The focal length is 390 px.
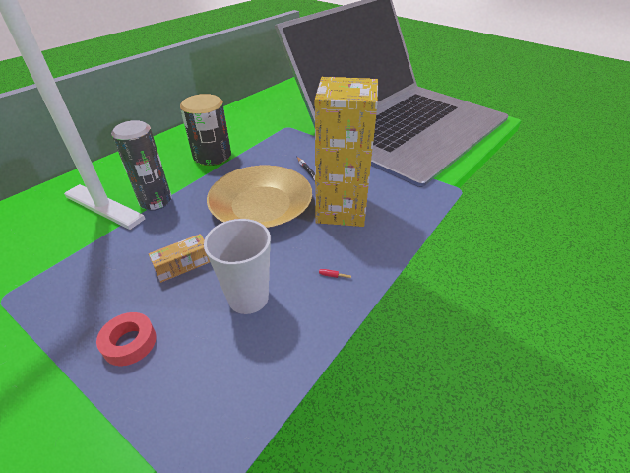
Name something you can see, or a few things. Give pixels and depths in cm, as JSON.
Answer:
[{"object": "plate", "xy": [260, 195], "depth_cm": 65.7}, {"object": "can", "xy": [206, 129], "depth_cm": 68.3}, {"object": "box", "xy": [344, 148], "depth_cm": 51.5}]

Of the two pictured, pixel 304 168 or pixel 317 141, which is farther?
pixel 304 168

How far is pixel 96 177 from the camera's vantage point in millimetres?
598

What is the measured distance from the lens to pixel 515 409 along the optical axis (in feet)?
4.210

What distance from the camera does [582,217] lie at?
78.72 inches

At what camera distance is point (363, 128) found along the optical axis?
49.3 cm

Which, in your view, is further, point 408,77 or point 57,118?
point 408,77

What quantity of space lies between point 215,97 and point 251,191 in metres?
0.190

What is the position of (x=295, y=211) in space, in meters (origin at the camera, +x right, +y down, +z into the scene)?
(-0.030, -0.039, 0.608)

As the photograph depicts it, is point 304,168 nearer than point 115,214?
No

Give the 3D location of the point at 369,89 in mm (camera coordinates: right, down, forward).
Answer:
(69, -187, 495)

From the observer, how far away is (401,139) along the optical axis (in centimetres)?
77.6

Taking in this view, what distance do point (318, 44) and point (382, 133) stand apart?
21.6 cm

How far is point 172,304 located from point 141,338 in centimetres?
6.7

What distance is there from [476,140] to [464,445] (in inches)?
37.31

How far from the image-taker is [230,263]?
1.337 ft

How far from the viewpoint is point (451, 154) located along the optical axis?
0.736 m

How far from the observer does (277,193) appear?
0.661m
